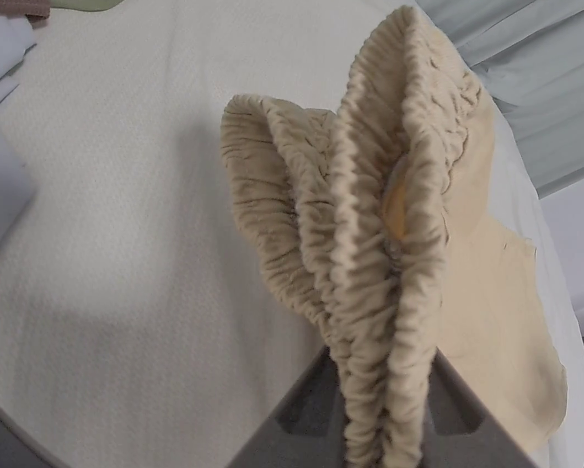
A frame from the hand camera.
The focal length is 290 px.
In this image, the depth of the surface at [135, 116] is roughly 11.4 cm.
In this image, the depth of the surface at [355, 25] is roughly 27.3 cm.
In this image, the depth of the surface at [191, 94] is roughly 13.2 cm.
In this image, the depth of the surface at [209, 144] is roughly 13.2 cm.
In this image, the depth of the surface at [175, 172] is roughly 12.0 cm.
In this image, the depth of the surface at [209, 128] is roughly 13.4 cm.
